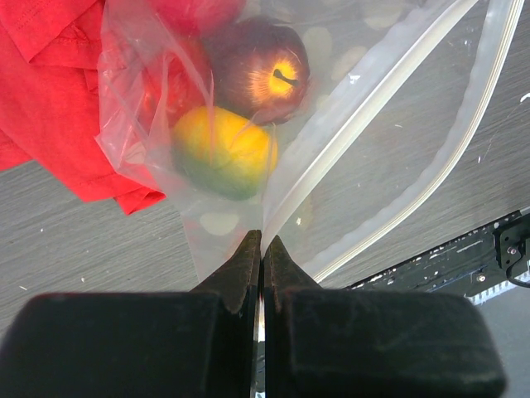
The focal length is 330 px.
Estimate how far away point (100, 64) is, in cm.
25.6
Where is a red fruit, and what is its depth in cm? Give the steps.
Location: (186, 93)
Opposite edges: (143, 81), (208, 83)
Span in the image = sqrt((208 - 143)**2 + (83 - 81)**2) = 65 px
Physical span ~ 5.3 cm
Depth = focal length * physical span / span in the image = 330 * 5.3 / 65 = 26.9 cm
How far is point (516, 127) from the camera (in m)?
0.387
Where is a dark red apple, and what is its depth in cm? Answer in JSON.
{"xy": [258, 57], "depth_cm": 24.3}
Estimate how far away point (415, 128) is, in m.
0.359
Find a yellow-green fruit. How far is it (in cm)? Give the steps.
Location: (228, 157)
Opposite edges: (206, 187), (238, 116)
Span in the image = sqrt((238 - 206)**2 + (187 - 116)**2) = 78 px
Physical span ~ 5.7 cm
Depth = focal length * physical span / span in the image = 330 * 5.7 / 78 = 24.1 cm
